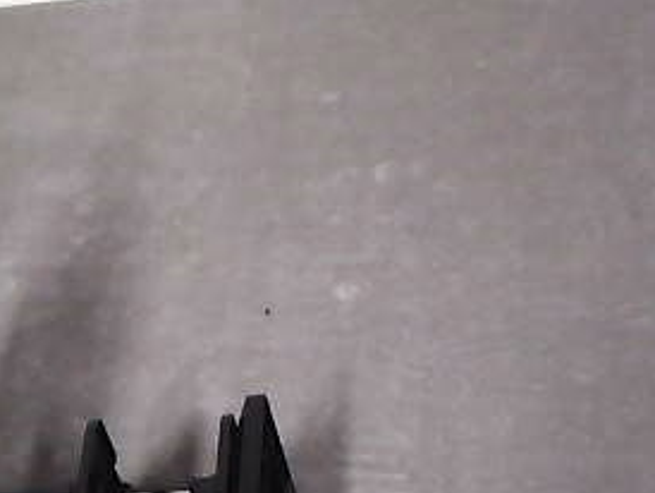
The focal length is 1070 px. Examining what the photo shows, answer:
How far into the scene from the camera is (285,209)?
0.579 meters

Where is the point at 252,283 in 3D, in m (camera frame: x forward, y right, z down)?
(0.547, -0.038, 0.019)

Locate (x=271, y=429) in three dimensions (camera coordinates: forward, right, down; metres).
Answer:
(0.409, -0.021, 0.070)

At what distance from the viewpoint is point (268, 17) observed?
0.697 metres

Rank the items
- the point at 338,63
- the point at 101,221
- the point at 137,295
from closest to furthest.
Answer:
the point at 137,295, the point at 101,221, the point at 338,63

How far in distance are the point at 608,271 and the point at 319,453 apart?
16.3 cm

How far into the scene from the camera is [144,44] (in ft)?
2.281

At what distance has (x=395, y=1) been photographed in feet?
2.264

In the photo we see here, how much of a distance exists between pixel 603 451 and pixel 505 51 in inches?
10.59

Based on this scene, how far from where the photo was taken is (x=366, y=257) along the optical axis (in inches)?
21.59

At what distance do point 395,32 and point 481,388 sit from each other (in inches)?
10.48

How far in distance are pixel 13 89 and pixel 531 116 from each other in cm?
32.1

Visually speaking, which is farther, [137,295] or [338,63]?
[338,63]

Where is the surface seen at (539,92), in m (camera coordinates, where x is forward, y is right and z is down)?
(0.613, 0.114, -0.083)

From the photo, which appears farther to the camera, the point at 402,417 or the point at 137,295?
the point at 137,295

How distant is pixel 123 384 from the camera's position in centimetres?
51.2

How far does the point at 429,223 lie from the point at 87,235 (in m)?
0.185

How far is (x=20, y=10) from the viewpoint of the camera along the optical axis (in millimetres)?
743

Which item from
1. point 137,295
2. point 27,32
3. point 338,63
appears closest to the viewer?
point 137,295

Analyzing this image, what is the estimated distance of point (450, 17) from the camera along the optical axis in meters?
0.671

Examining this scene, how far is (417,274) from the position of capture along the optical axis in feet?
1.760

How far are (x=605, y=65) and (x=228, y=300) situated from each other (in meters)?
0.249

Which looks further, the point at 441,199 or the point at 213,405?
the point at 441,199
